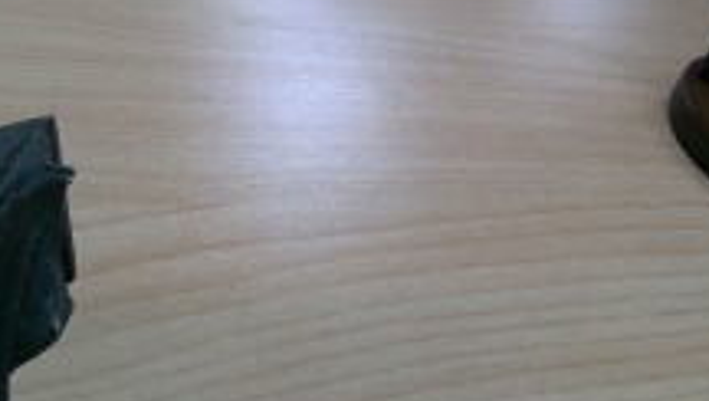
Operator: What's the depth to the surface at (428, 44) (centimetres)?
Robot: 26.3cm
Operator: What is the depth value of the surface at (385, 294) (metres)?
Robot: 0.169m
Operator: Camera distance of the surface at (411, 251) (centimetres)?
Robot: 18.1cm
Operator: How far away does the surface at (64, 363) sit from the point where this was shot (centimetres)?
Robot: 13.9cm
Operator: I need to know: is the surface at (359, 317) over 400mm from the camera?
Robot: no
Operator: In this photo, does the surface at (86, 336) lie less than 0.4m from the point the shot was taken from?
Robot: yes
